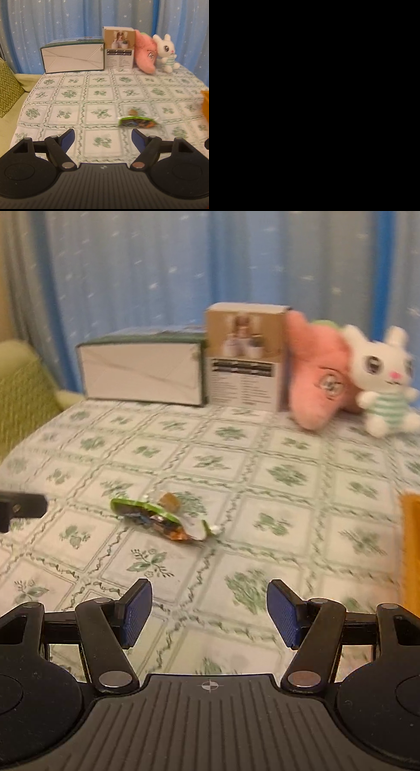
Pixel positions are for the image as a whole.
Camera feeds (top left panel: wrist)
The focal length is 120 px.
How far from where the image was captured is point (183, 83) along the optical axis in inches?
17.87

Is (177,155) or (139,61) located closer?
(177,155)

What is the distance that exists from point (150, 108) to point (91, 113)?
17.2 cm

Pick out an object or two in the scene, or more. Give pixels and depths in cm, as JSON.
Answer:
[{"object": "taller carton", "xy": [119, 48], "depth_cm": 47.3}, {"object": "torn green snack packet", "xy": [137, 121], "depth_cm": 27.2}, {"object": "pink plush", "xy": [145, 51], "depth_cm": 49.4}, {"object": "floral tablecloth", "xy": [77, 96], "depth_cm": 37.2}, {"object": "white bunny plush", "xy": [167, 51], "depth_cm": 46.0}, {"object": "long white box", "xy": [74, 56], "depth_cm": 46.2}]

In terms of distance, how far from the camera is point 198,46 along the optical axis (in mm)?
606

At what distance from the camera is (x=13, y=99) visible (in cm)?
82.9

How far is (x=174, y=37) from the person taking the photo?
0.584 metres

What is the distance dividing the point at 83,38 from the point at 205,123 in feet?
1.987

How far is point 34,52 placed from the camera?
34.00 inches

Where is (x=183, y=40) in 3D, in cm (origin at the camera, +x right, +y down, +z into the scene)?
(56.2, -44.8, 62.2)

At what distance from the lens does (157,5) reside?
18.88 inches

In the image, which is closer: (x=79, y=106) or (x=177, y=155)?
(x=177, y=155)

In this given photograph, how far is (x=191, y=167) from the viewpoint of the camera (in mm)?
49

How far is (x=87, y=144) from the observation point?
0.823 ft

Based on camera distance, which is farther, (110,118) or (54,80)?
(54,80)

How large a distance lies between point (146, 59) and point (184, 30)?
19.33 inches

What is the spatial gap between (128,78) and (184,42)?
2.005 feet

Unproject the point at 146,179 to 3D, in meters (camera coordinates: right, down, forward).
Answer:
(0.021, 0.038, 0.048)
